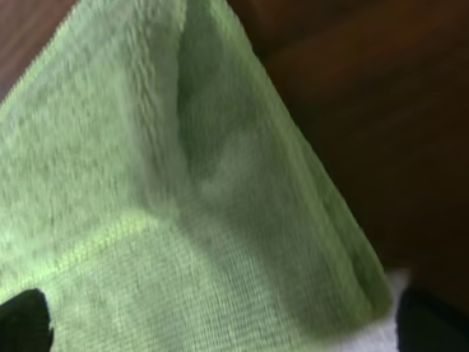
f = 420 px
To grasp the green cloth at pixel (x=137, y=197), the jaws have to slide left.
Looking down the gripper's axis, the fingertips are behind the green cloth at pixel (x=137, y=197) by 43 mm.
